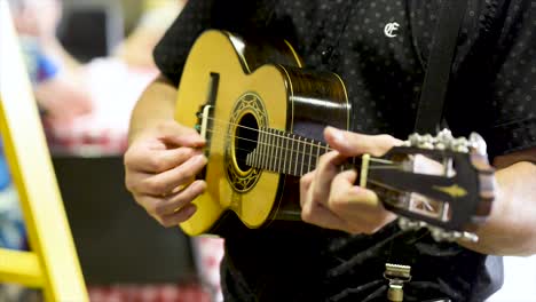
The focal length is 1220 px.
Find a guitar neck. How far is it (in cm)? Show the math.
Position in the image: (289, 153)
Edge pixels: (247, 155), (360, 159)
Apparent span = √((360 − 247)² + (159 − 155)²) = 113 px
Real span ≈ 11.9 cm
Depth = focal length × real span ÷ apparent span = 1220 × 11.9 ÷ 113 = 128.5 cm
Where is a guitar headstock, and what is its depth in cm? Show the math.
Position in the image: (438, 184)
Edge pixels: (369, 171), (494, 196)
Apparent span = √((494 − 369)² + (196 − 171)²) = 127 px
Real span ≈ 11.0 cm
Depth = focal length × real span ÷ apparent span = 1220 × 11.0 ÷ 127 = 105.7 cm
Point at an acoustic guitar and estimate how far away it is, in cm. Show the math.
Position in the image: (290, 142)
Edge pixels: (178, 96), (489, 208)
Apparent span = √((489 − 178)² + (208 − 96)²) = 331 px
Real span ≈ 36.4 cm
Depth = focal length × real span ÷ apparent span = 1220 × 36.4 ÷ 331 = 134.2 cm
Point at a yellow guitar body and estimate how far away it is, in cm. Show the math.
Position in the image: (233, 118)
Edge pixels: (207, 230), (244, 40)
Apparent span = √((244 − 207)² + (230 − 40)²) = 194 px
Real span ≈ 23.1 cm
Depth = focal length × real span ÷ apparent span = 1220 × 23.1 ÷ 194 = 145.3 cm
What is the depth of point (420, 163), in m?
1.087
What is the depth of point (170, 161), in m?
1.437
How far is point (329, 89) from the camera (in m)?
1.334
